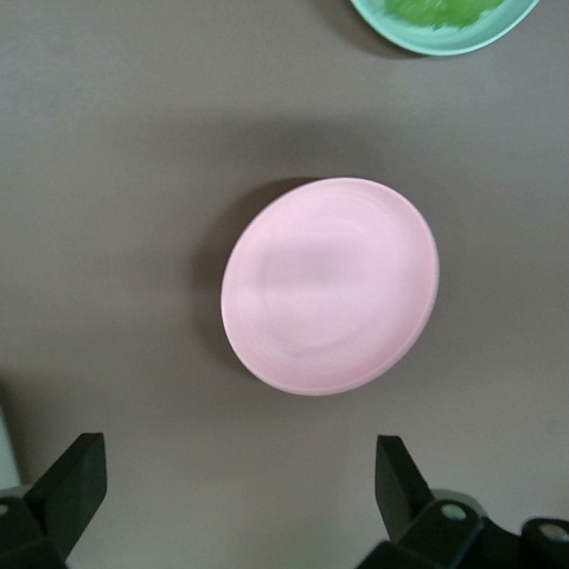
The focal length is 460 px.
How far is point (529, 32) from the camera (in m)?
0.387
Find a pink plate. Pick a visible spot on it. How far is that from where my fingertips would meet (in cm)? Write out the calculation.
Where the fingertips would meet: pixel (240, 463), depth ≈ 16.4 cm
Pink plate: pixel (330, 291), depth ≈ 42.5 cm
Ahead = object depth − fingertip depth = 42.5 − 16.4 = 26.1 cm
Right of the fingertips ≈ 6.6 cm
Down from the fingertips ≈ -6.1 cm
Total distance = √(ahead² + right² + down²) = √(26.1² + 6.6² + (-6.1)²) = 27.6 cm
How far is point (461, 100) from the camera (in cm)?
39.4
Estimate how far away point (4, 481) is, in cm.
36.8
